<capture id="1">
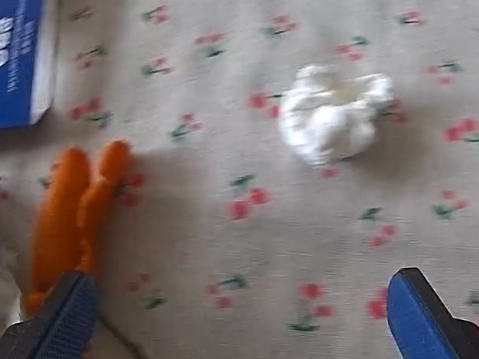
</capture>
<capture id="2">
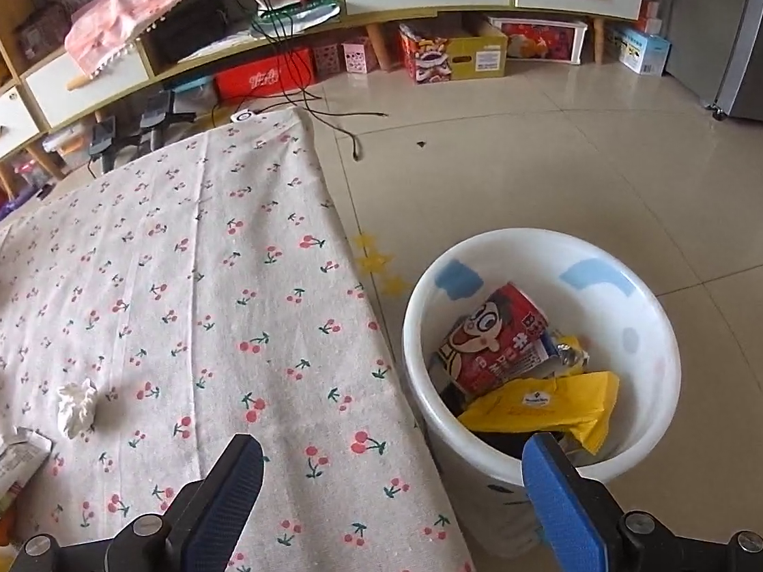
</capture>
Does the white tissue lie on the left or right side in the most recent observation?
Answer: left
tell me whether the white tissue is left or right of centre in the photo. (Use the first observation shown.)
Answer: right
